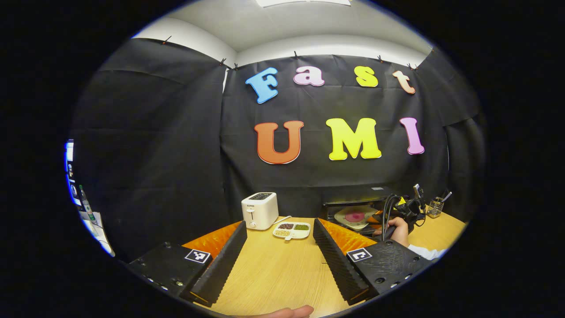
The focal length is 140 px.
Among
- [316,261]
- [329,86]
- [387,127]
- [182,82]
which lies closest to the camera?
[316,261]

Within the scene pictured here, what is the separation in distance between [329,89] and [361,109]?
0.878ft

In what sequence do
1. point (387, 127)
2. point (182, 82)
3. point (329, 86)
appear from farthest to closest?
1. point (329, 86)
2. point (387, 127)
3. point (182, 82)

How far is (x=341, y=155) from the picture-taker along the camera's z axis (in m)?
0.781

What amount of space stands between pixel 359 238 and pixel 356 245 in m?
0.013

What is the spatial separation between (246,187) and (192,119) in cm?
58.9

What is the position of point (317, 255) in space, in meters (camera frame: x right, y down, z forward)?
(0.120, 0.353, 0.357)

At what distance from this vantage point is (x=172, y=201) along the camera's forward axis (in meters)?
0.545

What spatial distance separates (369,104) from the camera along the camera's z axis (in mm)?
740

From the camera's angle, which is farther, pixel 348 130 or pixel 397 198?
pixel 348 130

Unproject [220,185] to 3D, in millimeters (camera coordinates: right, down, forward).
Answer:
(-382, 173, 834)

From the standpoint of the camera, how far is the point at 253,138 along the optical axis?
0.890 m

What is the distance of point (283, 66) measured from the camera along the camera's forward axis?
0.879m

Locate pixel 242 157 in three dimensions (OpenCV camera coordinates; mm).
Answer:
(-248, -32, 881)

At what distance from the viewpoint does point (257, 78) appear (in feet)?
2.988

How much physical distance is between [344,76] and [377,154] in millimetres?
676

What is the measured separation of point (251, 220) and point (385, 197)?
1.780 feet

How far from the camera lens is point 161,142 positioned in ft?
1.698

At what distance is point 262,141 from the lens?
875 millimetres

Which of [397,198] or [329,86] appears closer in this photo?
[397,198]

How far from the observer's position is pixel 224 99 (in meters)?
0.891

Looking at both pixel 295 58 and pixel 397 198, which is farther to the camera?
pixel 295 58

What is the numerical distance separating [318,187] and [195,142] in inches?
30.34
